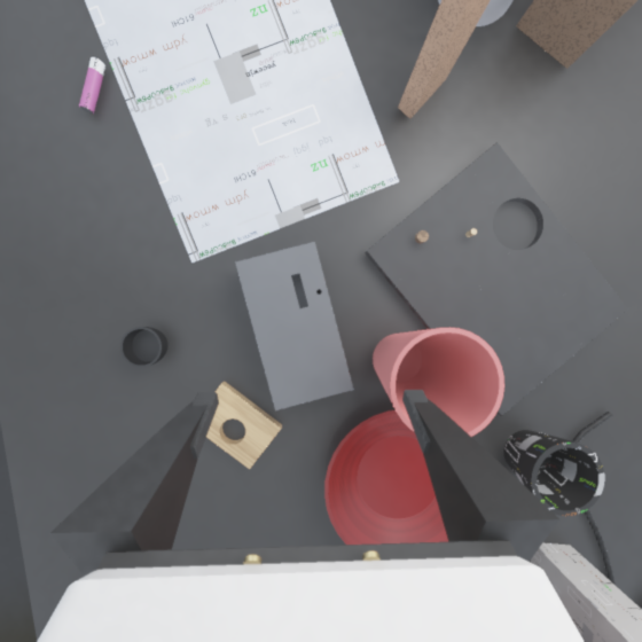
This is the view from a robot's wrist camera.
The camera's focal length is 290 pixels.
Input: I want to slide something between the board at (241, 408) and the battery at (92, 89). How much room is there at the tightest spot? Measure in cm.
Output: 27.2
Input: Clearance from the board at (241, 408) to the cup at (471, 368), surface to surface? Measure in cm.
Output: 10.2
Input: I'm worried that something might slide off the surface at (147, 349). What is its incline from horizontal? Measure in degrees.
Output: 0
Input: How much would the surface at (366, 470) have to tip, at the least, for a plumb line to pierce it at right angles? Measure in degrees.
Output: 0
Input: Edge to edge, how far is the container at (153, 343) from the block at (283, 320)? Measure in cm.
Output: 8.5
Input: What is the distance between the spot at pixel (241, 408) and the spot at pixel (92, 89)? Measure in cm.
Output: 31.5
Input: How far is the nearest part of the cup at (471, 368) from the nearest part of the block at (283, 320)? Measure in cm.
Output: 2.3
